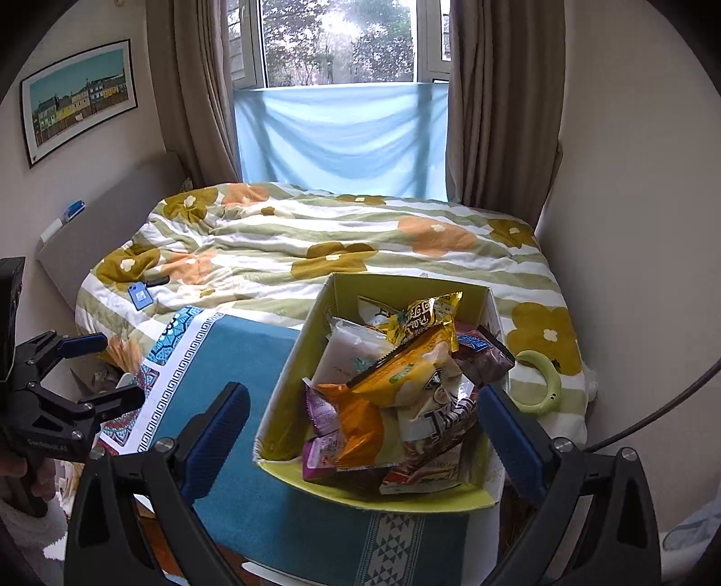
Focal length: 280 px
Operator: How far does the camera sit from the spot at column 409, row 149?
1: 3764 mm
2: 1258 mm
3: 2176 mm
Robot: 2
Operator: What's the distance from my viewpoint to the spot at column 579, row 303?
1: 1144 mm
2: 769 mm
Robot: 2
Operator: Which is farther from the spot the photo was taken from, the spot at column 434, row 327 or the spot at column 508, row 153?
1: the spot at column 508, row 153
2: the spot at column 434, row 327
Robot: 1
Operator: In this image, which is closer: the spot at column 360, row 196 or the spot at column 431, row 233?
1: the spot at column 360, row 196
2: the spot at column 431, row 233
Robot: 2
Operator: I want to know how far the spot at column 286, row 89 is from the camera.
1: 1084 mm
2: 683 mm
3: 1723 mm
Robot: 1
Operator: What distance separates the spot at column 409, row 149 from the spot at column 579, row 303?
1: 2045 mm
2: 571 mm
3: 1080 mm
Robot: 3
